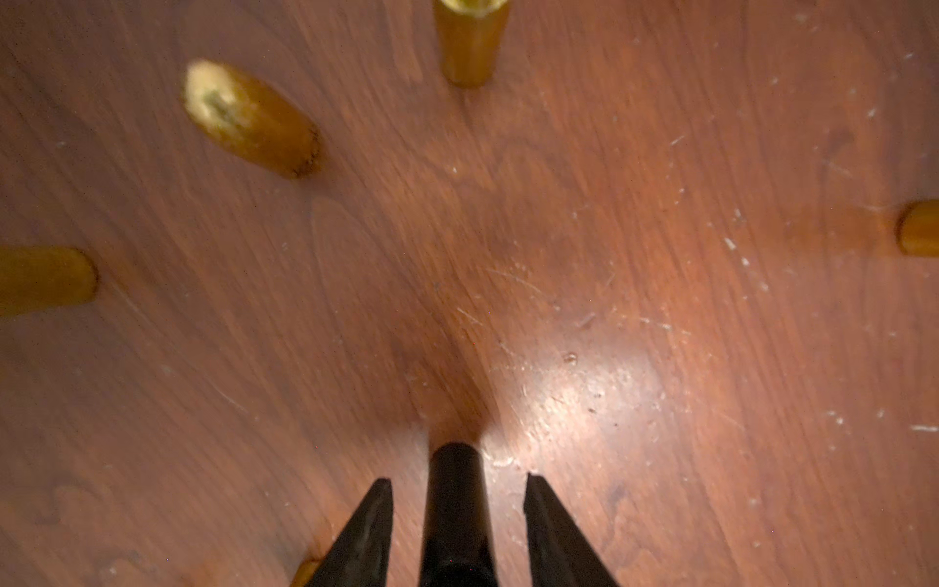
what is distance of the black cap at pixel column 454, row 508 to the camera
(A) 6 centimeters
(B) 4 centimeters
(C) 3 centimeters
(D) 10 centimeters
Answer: D
